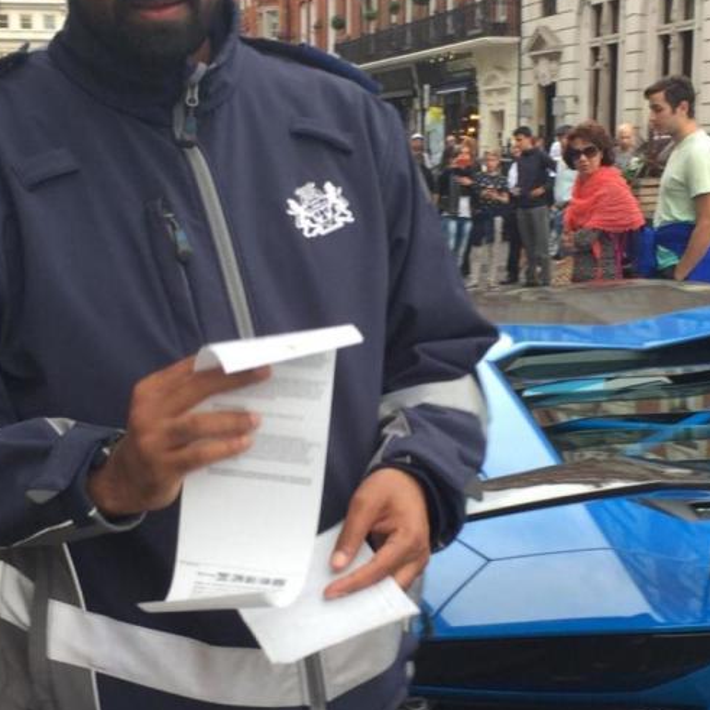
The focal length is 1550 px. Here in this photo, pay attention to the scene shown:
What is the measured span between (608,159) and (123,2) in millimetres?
9954

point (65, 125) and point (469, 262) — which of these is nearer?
point (65, 125)

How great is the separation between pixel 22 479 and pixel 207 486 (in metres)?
0.18

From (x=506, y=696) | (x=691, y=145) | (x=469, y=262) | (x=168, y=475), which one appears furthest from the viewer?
(x=469, y=262)

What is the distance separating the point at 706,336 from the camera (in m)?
3.96

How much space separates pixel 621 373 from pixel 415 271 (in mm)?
2101

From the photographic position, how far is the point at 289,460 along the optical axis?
152 cm

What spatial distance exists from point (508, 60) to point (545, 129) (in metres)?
3.16

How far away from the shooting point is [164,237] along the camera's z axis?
1653mm

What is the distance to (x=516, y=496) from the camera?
2.82 meters

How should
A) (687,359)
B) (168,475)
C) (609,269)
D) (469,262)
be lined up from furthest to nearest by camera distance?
(469,262) → (609,269) → (687,359) → (168,475)

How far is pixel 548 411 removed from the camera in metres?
3.59

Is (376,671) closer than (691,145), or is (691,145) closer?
(376,671)

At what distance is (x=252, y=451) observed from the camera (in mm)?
1512

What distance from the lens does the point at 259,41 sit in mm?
1934

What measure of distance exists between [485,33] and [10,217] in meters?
41.4

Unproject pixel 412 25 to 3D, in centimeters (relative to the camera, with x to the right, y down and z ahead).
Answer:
(183, -1042, 4951)

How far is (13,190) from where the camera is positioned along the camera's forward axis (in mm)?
1627

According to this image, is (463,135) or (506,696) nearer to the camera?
(506,696)

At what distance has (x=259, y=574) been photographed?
59.1 inches

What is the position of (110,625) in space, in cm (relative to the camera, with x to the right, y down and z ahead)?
(-26, 29, 164)

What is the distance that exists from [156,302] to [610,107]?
113 feet

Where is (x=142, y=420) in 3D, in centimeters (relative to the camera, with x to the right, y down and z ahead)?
(-20, 6, 144)
